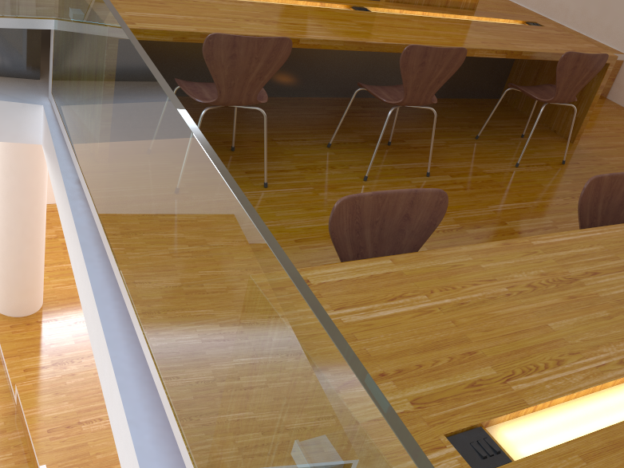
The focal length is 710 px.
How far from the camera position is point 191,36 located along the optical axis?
9.66ft

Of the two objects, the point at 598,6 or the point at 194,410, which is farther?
the point at 598,6

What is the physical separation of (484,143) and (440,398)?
322 cm

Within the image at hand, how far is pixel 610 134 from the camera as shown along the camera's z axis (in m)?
5.09

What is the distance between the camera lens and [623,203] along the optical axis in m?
2.45

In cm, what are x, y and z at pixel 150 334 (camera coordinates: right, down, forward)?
(-49, 31, 214)

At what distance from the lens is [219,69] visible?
2.78 m

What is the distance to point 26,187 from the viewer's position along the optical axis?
571 centimetres

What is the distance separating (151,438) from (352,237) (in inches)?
37.5

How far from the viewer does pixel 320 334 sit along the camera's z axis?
46.8 inches

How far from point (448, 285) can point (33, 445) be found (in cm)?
433

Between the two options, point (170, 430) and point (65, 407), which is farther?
point (65, 407)

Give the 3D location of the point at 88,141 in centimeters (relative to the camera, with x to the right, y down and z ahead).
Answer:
(-89, -37, 281)

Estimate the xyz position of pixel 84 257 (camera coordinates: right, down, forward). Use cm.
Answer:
(-90, 9, 277)

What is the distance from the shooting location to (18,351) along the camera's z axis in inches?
236

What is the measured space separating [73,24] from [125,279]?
1.23 metres

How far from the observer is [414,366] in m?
1.41

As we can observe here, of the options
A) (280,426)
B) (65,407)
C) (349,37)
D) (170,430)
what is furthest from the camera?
(65,407)

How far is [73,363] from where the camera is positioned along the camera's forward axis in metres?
6.04

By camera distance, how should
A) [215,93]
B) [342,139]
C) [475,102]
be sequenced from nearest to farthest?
1. [215,93]
2. [342,139]
3. [475,102]

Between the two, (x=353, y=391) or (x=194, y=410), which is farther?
(x=194, y=410)

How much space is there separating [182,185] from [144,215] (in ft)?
1.24

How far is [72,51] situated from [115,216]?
3.16 ft
